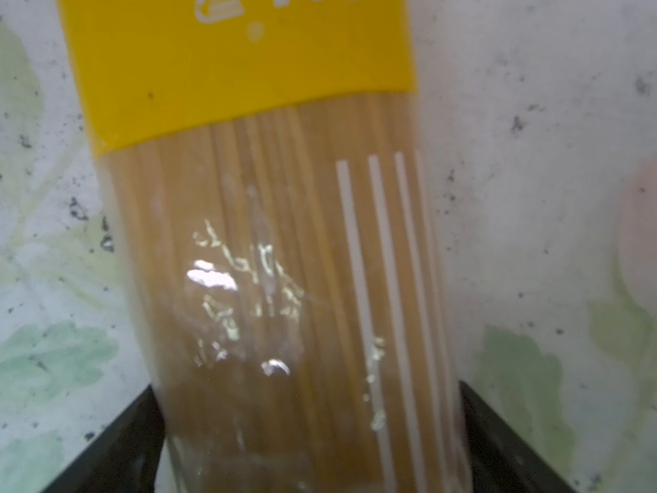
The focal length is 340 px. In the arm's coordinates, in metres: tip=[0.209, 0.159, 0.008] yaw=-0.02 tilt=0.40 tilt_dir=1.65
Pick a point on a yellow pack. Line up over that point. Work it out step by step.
Yellow pack: pixel (223, 45)
Going straight down, the gripper lands at: (302, 394)
Gap right in the image ≈ -0.013 m
Gap up in the image ≈ 0.079 m
Image right, in the arm's axes = (cos(yaw), sin(yaw)) = (cos(-0.02), sin(-0.02)) = (1.000, -0.020)
Image up, in the arm's axes = (-sin(yaw), cos(yaw)) = (0.020, 1.000)
Move = gap right × image right + gap up × image up = -0.013 × (1.000, -0.020) + 0.079 × (0.020, 1.000) = (-0.011, 0.079) m
Goal = tip + move = (0.209, 0.159) + (-0.011, 0.079) = (0.198, 0.238) m
Distance to move = √((-0.011)² + 0.079²) = 0.080 m
Lined up before moving (within 0.02 m)? 0.080 ≥ 0.02, so no
